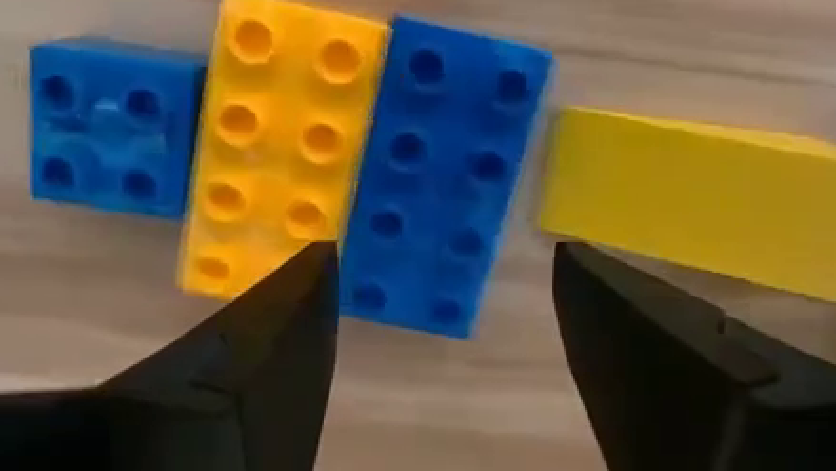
### Is the x-value of the long yellow block at (751, 204) larger than that of the blue block at (463, 81) in the image?
yes

### With y growing downward, would a filter keeping objects whose y is smaller than the y of the blue block at (463, 81) keep the long yellow block at (751, 204)?
no

### If this photo were rotated 90 degrees clockwise, would the long yellow block at (751, 204) end up below or above the blue block at (463, 81)?
below

